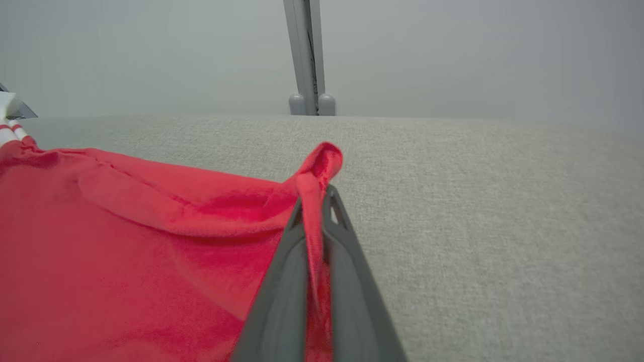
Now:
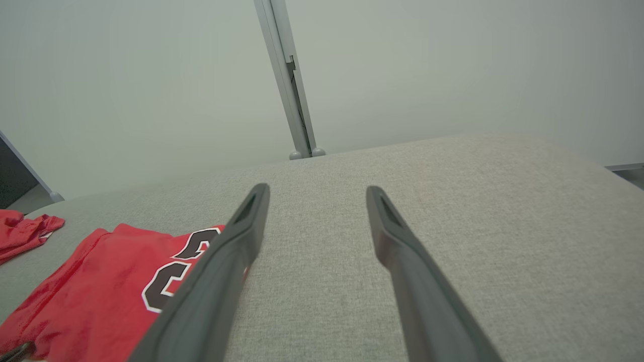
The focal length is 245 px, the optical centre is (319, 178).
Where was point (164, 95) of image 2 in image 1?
out of view
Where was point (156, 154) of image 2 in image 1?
[123, 70]
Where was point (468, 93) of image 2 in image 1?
[549, 55]
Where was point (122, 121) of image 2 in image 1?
[76, 20]
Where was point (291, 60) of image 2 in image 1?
out of view
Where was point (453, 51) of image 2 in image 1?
out of view
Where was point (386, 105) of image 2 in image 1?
[431, 50]
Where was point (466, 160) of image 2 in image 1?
[557, 183]
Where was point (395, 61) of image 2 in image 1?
out of view
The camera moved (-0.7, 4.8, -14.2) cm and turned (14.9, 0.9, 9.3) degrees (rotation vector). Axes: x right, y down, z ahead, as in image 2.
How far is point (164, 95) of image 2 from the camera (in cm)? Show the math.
Match in image 1: out of view, so can't triangulate
Estimated depth ≈ 66.3 cm
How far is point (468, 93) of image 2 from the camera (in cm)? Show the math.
Match in image 1: (549, 55)
Lens distortion: too large to triangulate
Estimated depth ≈ 60.8 cm
